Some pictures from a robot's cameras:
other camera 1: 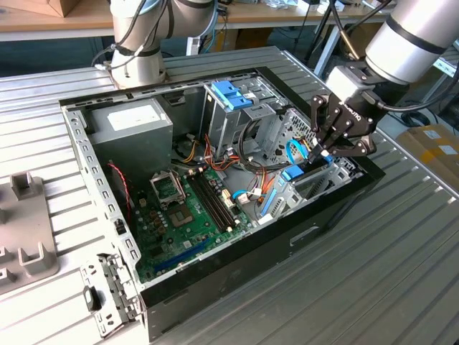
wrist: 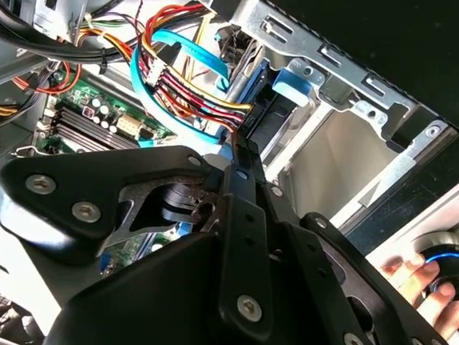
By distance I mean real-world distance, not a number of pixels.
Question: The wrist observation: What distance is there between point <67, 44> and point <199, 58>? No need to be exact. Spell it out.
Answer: eleven centimetres

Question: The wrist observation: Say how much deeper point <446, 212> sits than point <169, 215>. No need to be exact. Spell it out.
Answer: twenty-five centimetres

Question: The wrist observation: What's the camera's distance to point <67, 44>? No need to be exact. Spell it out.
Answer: twenty-three centimetres

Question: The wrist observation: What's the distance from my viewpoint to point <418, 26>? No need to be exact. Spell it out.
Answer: eleven centimetres

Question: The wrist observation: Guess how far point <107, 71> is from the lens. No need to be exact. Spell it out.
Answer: thirty centimetres

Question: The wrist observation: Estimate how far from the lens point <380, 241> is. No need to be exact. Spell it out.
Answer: sixteen centimetres

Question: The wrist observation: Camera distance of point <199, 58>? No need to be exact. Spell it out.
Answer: nineteen centimetres

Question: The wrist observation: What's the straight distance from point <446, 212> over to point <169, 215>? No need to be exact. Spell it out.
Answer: thirty-seven centimetres

